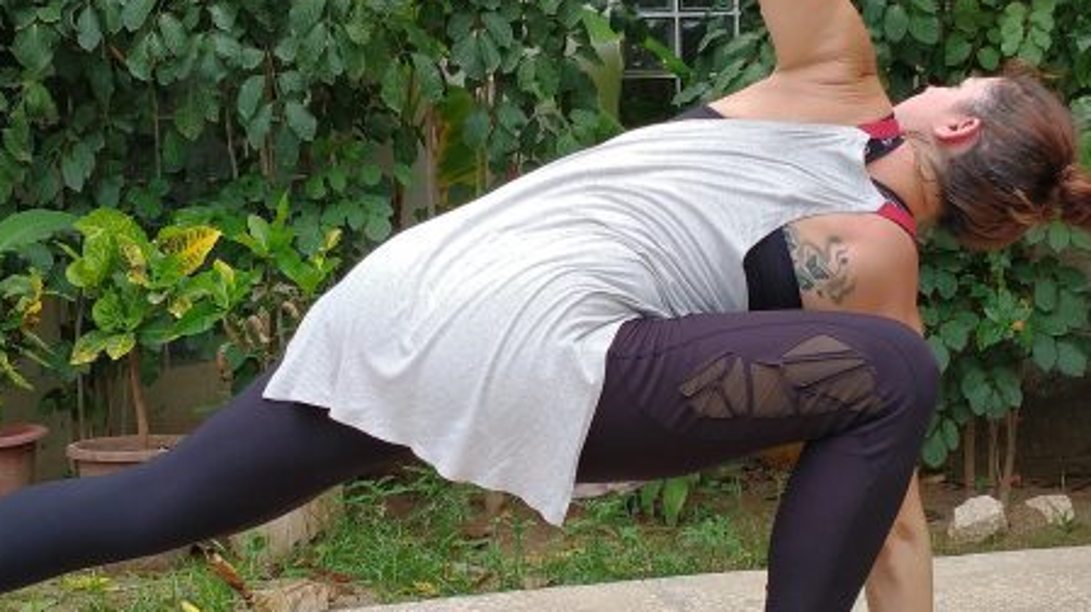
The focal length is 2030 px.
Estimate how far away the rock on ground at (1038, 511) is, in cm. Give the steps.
Edge pixels: (1007, 518), (1075, 513)
True size: about 19.6 cm
Size in the image = sqrt((1075 - 1007)^2 + (518 - 513)^2) = 68 px
Distance = focal length * true size / size in the image = 2030 * 19.6 / 68 = 585.1 cm
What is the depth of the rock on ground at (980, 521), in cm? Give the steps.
Edge pixels: (948, 519), (1007, 519)
True size: about 16.4 cm
Size in the image = 1007 - 948 = 59 px
Distance = focal length * true size / size in the image = 2030 * 16.4 / 59 = 564.3 cm
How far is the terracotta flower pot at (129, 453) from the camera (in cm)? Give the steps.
Edge pixels: (65, 453), (180, 439)
True size: about 30.9 cm
Size in the image = sqrt((180 - 65)^2 + (453 - 439)^2) = 116 px
Distance = focal length * true size / size in the image = 2030 * 30.9 / 116 = 540.8 cm
